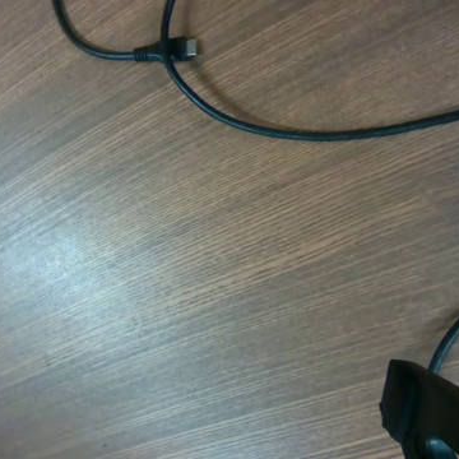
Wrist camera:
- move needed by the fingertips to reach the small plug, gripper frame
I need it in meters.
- Left 0.033 m, up 0.063 m, forward 0.238 m
